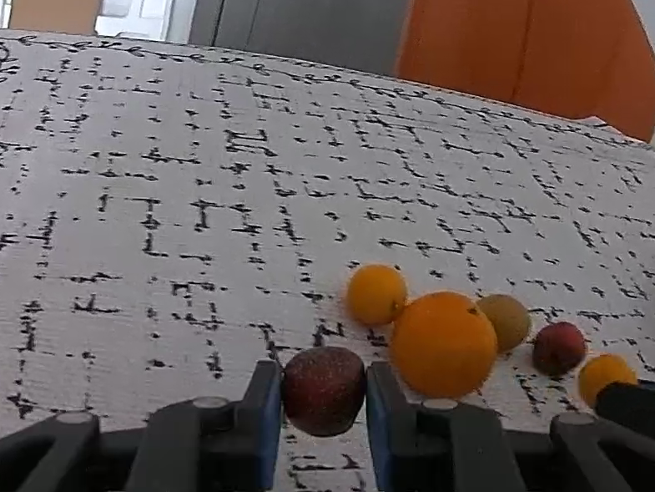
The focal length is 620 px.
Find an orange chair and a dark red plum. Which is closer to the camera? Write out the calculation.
Orange chair: at (530, 48), depth: about 83.9 cm
Dark red plum: at (323, 388), depth: about 13.7 cm
Depths: 13.7 < 83.9
Closer: dark red plum
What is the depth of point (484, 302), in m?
0.267
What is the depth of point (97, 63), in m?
0.397
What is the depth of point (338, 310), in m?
0.258
